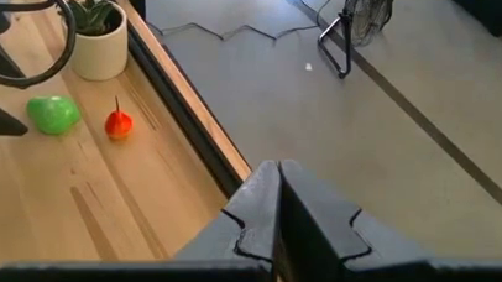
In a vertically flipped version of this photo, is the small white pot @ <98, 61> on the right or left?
Left

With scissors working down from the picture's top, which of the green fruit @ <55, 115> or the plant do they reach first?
The plant

